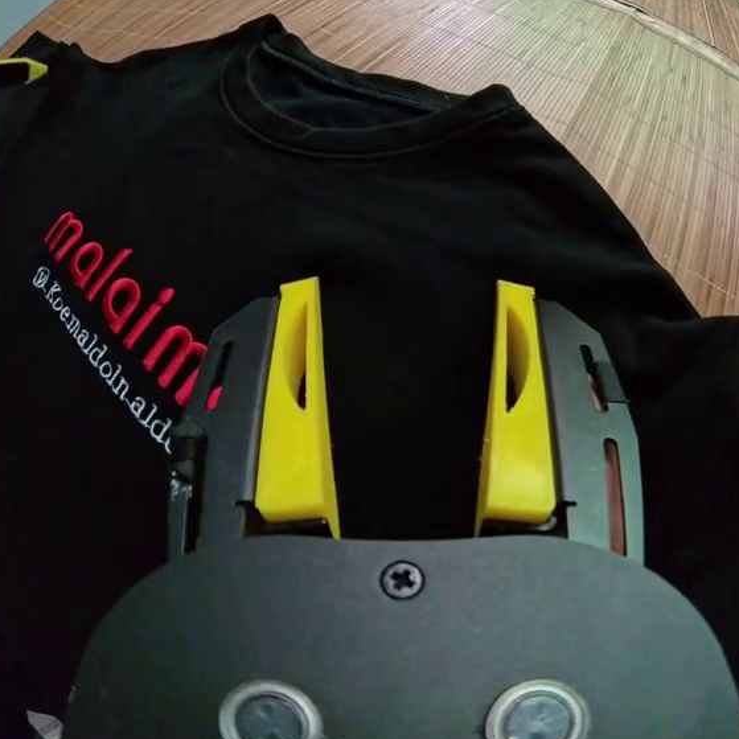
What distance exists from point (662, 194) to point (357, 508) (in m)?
0.283

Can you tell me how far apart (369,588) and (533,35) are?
1.398 ft

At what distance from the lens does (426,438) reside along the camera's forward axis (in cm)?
17.2

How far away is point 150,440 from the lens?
7.29 inches

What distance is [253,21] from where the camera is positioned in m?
0.231

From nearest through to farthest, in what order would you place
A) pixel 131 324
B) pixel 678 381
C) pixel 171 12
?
pixel 678 381 < pixel 131 324 < pixel 171 12

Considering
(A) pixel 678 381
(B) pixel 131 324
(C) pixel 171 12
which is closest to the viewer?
(A) pixel 678 381

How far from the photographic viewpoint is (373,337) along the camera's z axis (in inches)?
7.29

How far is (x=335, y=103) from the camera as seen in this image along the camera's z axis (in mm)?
219

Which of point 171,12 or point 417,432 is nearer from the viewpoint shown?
point 417,432

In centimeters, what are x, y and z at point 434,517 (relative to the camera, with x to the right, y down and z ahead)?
(2.8, 6.8, 16.3)

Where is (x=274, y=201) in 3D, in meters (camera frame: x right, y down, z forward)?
(-0.060, -0.101, 0.209)

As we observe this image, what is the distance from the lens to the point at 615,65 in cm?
22.2

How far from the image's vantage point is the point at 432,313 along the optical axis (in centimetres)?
18.3

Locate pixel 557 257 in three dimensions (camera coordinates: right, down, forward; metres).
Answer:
(0.103, -0.059, 0.179)

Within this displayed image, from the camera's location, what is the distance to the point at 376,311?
18.8 cm

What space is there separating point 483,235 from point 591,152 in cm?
12.5

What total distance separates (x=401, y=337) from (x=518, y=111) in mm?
168

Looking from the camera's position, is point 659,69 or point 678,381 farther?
point 659,69

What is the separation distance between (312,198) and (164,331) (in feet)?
0.386

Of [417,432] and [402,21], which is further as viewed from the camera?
[402,21]

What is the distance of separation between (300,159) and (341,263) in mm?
85

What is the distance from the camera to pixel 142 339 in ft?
0.651
